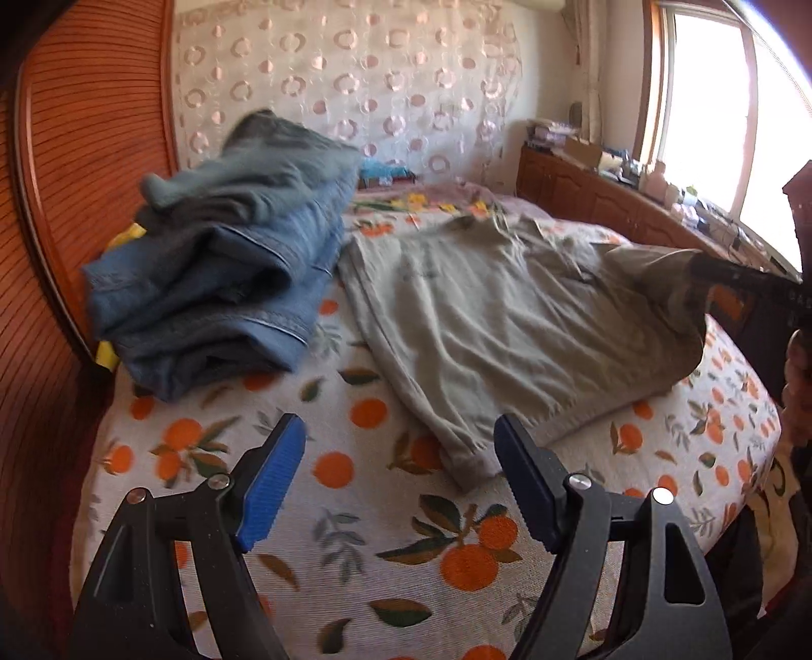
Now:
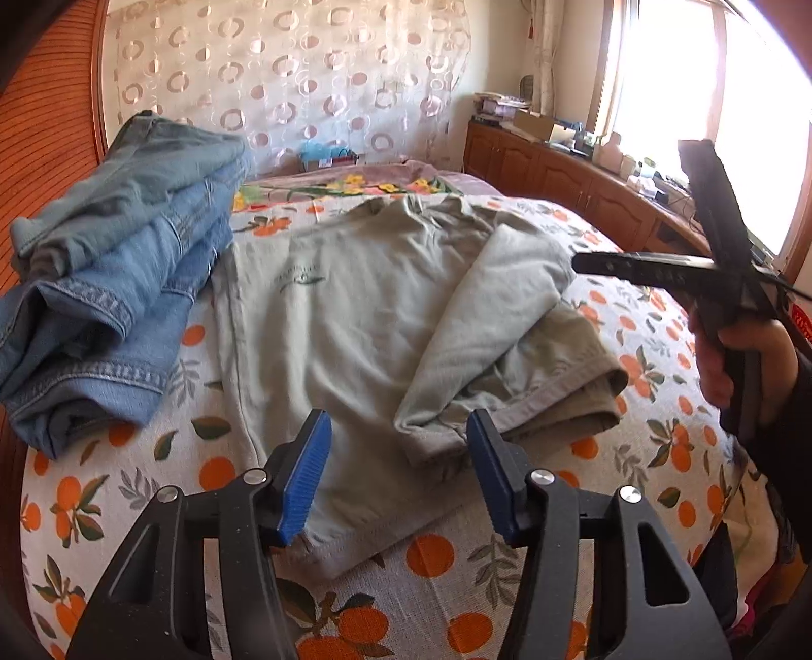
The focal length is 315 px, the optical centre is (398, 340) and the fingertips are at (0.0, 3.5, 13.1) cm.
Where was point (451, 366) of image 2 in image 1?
[557, 344]
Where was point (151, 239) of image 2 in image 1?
[310, 216]
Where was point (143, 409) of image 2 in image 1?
[293, 356]
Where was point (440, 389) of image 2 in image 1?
[550, 358]
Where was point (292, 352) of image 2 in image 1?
[429, 321]
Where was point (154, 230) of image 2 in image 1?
[311, 209]
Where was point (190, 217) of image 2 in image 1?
[331, 205]
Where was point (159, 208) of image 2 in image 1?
[314, 192]
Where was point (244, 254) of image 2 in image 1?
[366, 246]
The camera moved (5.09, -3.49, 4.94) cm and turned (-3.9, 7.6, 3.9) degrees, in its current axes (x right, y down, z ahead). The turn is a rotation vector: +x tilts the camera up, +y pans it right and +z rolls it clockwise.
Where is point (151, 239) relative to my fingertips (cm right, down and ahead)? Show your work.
Match in image 1: (310, 216)
Lens distortion: too large to triangulate
Estimated depth ~ 13.2 cm
Right of the camera ~ -14.2 cm
Down from the camera ~ -5.8 cm
Offset = (right, down, depth) - fingertips = (-14.2, -5.8, 13.2) - (0.0, 3.5, 13.1) = (-14.2, -9.3, 0.1) cm
If I closed now, would that point be between the fingertips? no
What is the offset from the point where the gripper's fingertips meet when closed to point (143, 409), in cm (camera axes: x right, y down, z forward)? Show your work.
Match in image 1: (293, 356)
Lens distortion: too large to triangulate
Estimated depth ~ 12.5 cm
Right of the camera ~ -13.8 cm
Down from the camera ~ 3.8 cm
Offset = (right, down, depth) - fingertips = (-13.8, 3.8, 12.5) - (0.0, 3.5, 13.1) = (-13.8, 0.3, -0.6) cm
If I closed now, would that point be between the fingertips? no
